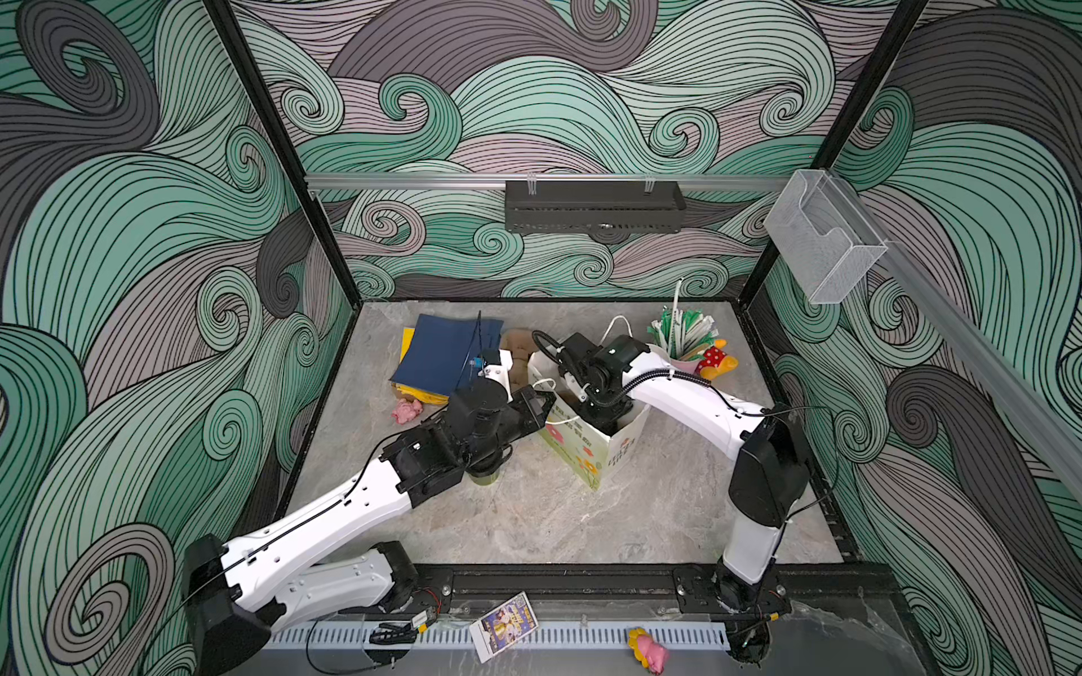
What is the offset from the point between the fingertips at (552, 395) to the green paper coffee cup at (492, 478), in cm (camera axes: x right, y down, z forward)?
-11.7, 19.4, 14.8
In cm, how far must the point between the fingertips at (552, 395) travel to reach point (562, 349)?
8.2
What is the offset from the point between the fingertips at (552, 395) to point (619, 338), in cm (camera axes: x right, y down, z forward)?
10.0, -9.8, -6.2
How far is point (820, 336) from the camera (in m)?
0.960
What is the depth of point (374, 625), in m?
0.721
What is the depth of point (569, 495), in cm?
86.7
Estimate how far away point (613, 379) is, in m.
0.604
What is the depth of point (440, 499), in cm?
86.6
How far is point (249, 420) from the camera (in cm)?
82.2
